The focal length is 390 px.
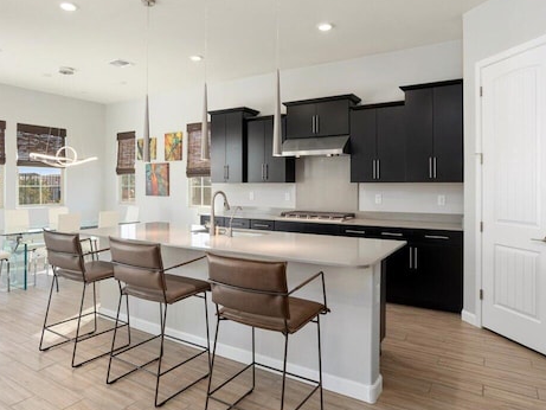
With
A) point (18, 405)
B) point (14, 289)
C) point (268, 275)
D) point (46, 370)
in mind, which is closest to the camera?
point (268, 275)

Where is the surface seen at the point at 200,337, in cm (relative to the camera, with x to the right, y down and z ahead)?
(-60, 109, 329)

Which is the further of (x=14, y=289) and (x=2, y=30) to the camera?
(x=14, y=289)

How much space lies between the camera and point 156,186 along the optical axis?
739 centimetres

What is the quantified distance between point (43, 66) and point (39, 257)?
2.91 m

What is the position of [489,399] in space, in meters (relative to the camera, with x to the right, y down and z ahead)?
(1.37, 1.23, 2.56)

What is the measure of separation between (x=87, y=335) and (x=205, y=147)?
2003mm

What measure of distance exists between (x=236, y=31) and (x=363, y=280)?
3.16m

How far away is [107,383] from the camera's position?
8.80 ft

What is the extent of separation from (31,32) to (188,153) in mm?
3078

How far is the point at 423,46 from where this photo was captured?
4.83 meters

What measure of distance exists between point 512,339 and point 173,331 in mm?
2918

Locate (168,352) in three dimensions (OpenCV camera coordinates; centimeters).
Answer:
(-84, 119, 318)

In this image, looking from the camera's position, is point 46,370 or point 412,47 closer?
point 46,370

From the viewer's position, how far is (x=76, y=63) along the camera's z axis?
213 inches

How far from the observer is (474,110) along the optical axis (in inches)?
151

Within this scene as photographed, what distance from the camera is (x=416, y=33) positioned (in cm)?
445

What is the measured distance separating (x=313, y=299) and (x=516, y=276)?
6.30 feet

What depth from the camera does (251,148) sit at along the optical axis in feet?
19.1

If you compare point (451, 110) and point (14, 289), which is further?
point (14, 289)

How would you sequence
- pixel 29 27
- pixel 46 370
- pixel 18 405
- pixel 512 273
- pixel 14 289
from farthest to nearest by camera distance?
pixel 14 289, pixel 29 27, pixel 512 273, pixel 46 370, pixel 18 405

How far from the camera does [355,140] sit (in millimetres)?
4892

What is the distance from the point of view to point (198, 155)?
686 centimetres
